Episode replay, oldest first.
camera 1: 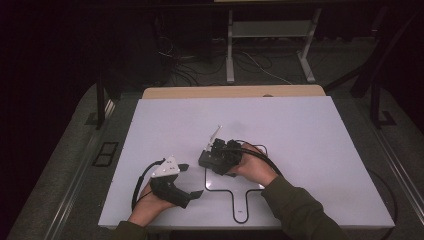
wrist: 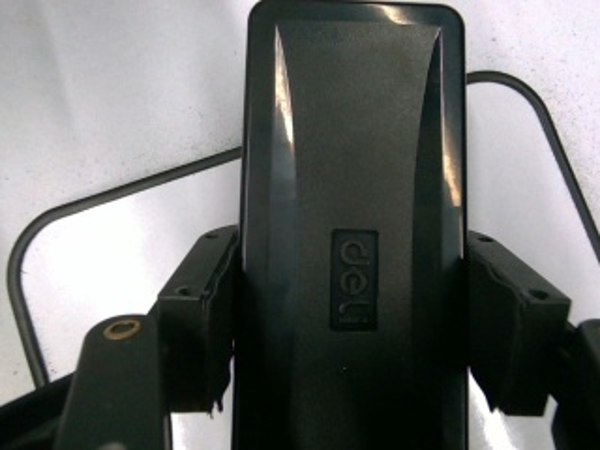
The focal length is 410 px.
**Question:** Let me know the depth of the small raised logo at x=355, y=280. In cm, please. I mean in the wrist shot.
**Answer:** approx. 8 cm

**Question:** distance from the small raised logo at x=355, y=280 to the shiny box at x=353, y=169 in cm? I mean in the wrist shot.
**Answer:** approx. 2 cm

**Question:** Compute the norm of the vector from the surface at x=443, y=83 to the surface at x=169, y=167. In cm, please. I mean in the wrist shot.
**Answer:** approx. 8 cm

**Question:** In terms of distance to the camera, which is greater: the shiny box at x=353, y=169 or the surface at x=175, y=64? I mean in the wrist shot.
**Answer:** the surface at x=175, y=64

